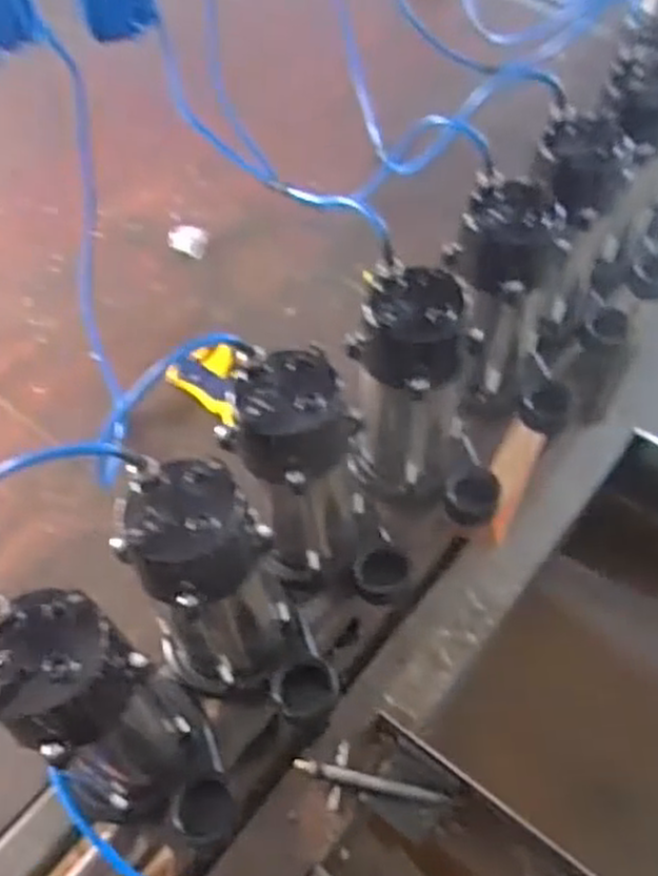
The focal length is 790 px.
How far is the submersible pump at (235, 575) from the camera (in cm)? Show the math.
Endpoints: (169, 460), (300, 723)
Physical size ≈ 22.8 cm
Size in the image = √((300 − 169)² + (723 − 460)²) = 294 px
Distance from the camera = focal length × physical size ÷ size in the image = 790 × 22.8 ÷ 294 = 61.3 cm
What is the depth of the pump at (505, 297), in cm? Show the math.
Endpoints: (514, 177), (485, 419)
Physical size ≈ 24.6 cm
Size in the image = √((514 − 485)² + (419 − 177)²) = 244 px
Distance from the camera = focal length × physical size ÷ size in the image = 790 × 24.6 ÷ 244 = 79.6 cm
